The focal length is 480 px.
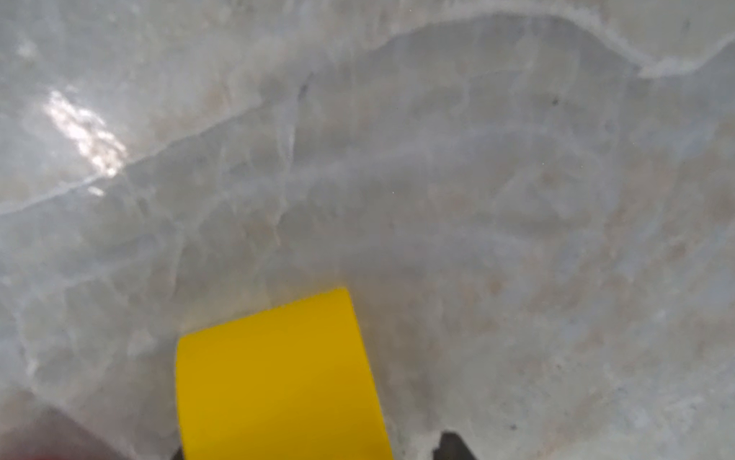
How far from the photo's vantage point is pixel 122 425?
0.09 meters

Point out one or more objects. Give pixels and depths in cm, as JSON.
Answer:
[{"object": "yellow curved lego", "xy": [279, 396], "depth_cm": 7.6}]

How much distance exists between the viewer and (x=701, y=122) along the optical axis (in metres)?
0.09

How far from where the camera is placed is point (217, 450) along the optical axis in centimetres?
7.5

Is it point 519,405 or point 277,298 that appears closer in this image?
point 277,298

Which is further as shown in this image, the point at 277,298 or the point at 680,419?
the point at 680,419

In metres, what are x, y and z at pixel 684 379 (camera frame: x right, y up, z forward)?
(0.071, -0.031, 0.120)

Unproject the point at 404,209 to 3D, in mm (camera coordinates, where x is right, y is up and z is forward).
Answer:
(6, 4, 87)

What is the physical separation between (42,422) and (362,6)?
0.09 metres

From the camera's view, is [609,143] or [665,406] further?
[665,406]

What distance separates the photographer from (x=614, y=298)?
105 mm

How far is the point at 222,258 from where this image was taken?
8.3cm

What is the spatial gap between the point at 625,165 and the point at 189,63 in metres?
0.08

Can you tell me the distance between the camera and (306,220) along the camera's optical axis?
0.08 meters

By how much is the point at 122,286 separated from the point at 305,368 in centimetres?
3.4

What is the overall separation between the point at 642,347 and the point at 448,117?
0.225 feet

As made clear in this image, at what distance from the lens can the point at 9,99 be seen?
65 mm

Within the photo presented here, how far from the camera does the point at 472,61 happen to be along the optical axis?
3.07 inches
